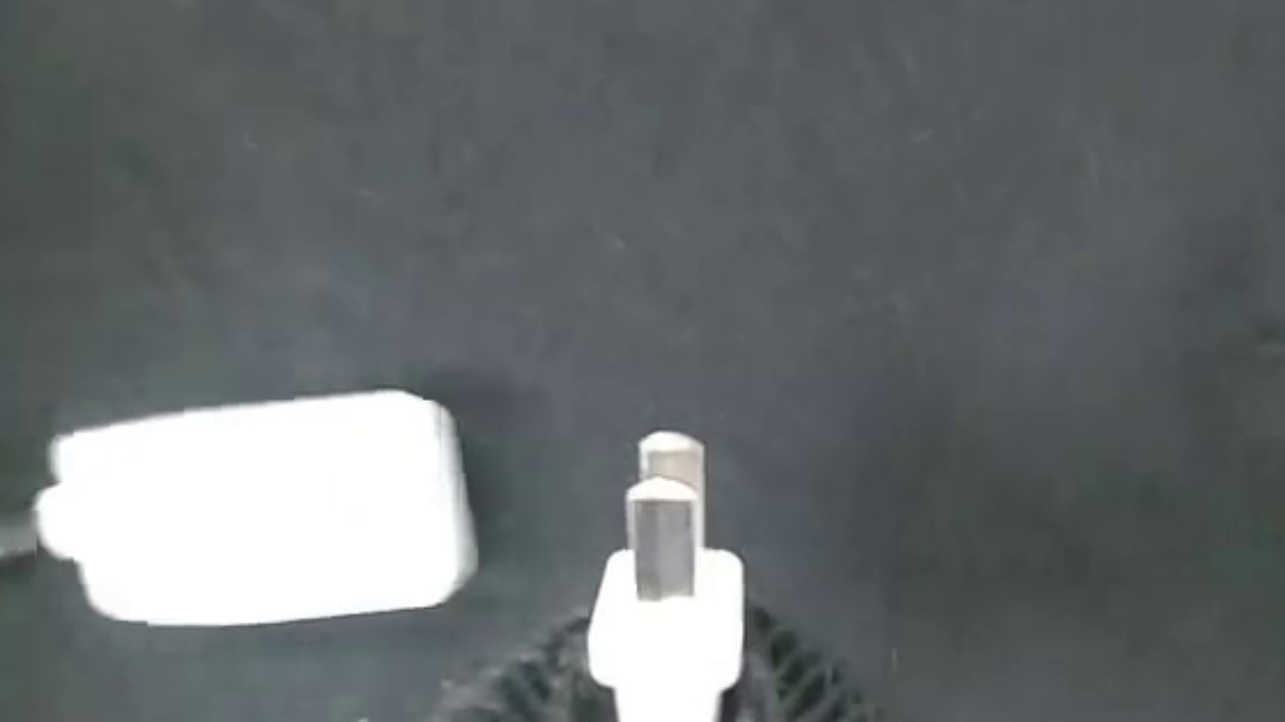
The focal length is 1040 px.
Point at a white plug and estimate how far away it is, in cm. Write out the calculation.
Position in the image: (667, 635)
Edge pixels: (589, 665), (738, 675)
Size in pixels = sqrt((738 - 589)**2 + (675 - 665)**2) = 149 px
Actual size ~ 1.6 cm
Depth = focal length * actual size / size in pixels = 1040 * 1.6 / 149 = 11.2 cm
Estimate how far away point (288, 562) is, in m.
0.150
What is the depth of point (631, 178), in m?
0.164
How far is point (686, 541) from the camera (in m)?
0.113
